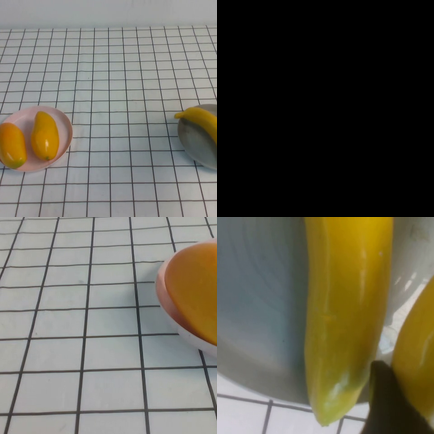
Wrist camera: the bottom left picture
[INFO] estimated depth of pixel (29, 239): 18.4 inches
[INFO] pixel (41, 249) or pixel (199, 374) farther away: Pixel (41, 249)
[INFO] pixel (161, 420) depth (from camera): 9.9 inches
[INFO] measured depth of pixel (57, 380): 11.3 inches
